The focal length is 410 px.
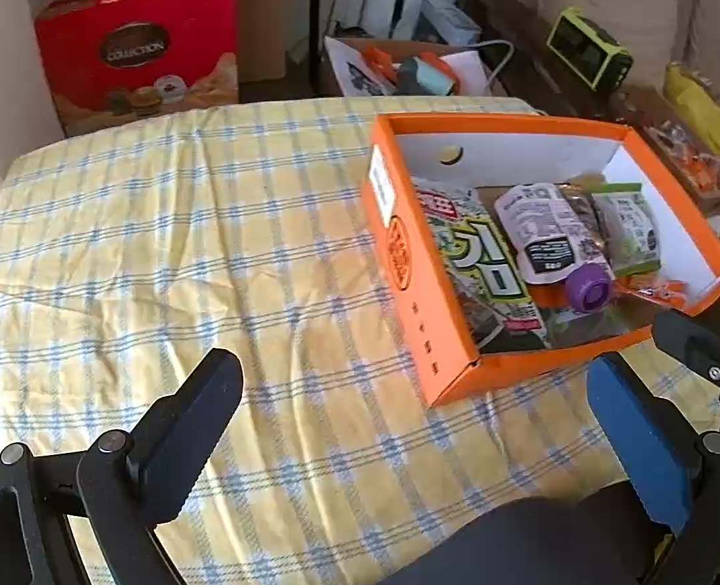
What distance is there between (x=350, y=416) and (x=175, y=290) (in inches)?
5.46

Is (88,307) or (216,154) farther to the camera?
(216,154)

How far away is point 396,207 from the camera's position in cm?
23.2

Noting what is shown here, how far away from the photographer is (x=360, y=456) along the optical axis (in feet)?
0.707

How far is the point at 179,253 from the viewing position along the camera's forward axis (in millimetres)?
273

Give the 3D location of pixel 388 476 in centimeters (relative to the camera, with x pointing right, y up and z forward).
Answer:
(1.3, -10.1, 21.0)

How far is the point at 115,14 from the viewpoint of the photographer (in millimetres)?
410

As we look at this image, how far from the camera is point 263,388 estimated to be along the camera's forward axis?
9.05 inches

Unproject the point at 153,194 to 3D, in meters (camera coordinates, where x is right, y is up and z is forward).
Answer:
(-0.168, 0.072, 0.297)

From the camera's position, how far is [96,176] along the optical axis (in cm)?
30.2

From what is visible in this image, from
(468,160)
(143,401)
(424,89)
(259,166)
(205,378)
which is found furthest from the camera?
(424,89)

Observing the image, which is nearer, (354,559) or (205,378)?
(205,378)

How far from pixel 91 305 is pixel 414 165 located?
25.4cm

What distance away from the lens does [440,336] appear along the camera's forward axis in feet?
0.642

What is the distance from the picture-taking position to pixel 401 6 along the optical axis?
851 millimetres

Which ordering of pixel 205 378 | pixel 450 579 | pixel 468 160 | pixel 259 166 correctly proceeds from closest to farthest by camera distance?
pixel 205 378, pixel 450 579, pixel 468 160, pixel 259 166

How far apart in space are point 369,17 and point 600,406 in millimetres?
1145

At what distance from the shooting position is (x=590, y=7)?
0.667 metres

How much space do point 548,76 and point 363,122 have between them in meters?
0.456

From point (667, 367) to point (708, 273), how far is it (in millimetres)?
84

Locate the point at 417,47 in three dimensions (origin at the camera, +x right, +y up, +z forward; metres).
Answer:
(0.107, 0.498, 0.732)

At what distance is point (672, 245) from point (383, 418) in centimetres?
27.6

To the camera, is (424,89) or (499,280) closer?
(499,280)
